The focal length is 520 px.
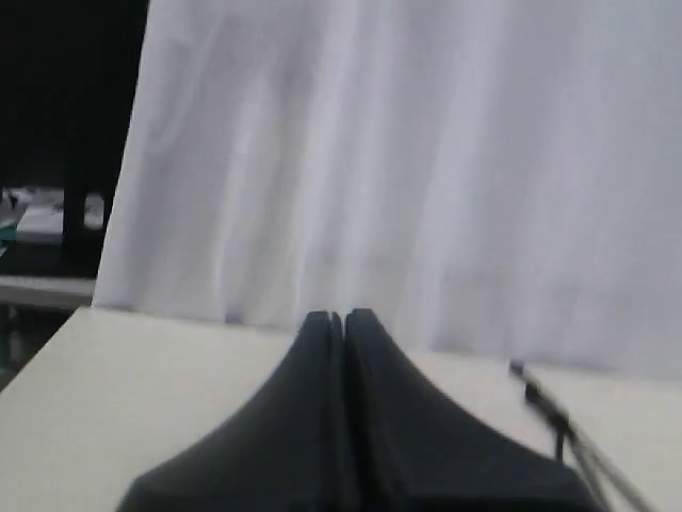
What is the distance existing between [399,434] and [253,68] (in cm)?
60.4

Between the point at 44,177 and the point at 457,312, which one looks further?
the point at 44,177

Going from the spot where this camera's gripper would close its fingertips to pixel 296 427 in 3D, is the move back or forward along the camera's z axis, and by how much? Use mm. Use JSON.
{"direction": "back", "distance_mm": 50}

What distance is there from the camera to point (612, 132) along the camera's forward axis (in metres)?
0.69

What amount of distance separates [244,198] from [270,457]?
0.61m

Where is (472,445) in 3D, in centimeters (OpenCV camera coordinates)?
(1.6, 2.6, 6.3)

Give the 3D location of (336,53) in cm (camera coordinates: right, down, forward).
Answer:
(-0.4, -21.1, 62.3)

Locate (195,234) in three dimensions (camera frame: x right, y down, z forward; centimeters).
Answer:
(-18.4, 0.2, 67.1)

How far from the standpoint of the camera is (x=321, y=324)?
10.7cm

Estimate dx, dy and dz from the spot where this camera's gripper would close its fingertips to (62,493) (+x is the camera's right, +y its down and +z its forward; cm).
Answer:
(-20.9, 16.4, 27.7)

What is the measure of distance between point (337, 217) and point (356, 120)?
0.417ft

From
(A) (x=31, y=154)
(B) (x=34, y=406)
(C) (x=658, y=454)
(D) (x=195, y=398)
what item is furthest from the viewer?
(A) (x=31, y=154)

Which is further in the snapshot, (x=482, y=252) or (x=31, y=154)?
(x=31, y=154)

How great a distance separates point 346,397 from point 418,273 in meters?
0.63

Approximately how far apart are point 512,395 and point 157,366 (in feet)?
1.43

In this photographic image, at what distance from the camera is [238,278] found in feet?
2.27

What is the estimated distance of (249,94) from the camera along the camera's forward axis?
62.7 cm

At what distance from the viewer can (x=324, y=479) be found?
5.5 cm

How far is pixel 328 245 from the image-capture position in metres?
0.70

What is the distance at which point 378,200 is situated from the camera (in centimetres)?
68.9

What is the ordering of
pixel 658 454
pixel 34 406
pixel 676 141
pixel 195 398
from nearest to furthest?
pixel 34 406
pixel 195 398
pixel 658 454
pixel 676 141

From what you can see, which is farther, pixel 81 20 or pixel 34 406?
pixel 81 20

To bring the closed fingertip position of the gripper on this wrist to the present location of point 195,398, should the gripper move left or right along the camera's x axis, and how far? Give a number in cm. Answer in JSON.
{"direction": "left", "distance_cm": 14.9}

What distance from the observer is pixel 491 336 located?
2.515 ft

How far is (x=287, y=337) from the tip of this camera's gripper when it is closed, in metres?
0.60

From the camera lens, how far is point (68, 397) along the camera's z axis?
505 millimetres

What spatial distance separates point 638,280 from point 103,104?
0.79 metres
